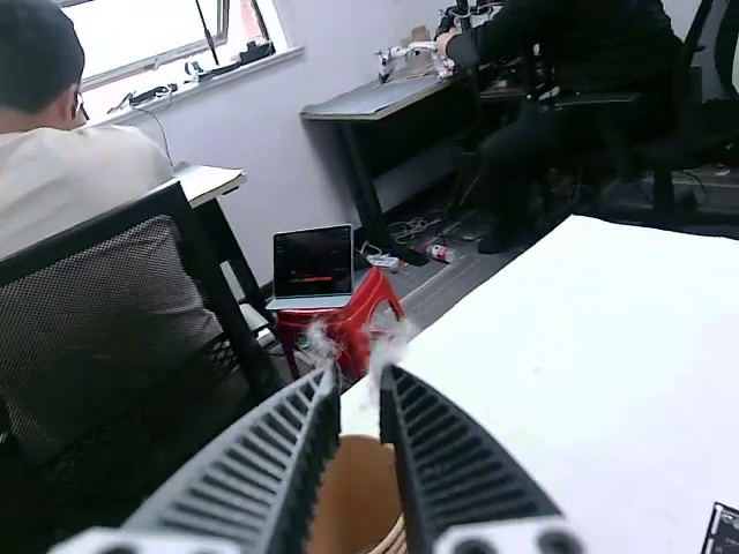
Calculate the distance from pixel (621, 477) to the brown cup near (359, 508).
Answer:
23 cm
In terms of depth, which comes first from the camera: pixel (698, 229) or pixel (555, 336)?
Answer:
pixel (555, 336)
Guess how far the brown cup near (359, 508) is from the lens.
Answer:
30 cm
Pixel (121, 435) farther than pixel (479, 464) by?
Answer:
66 cm
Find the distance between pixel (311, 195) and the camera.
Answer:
232 cm
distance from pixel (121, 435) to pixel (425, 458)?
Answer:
78 cm
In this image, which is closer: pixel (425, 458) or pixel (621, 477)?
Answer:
pixel (425, 458)
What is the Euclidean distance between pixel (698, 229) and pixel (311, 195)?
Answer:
151 cm
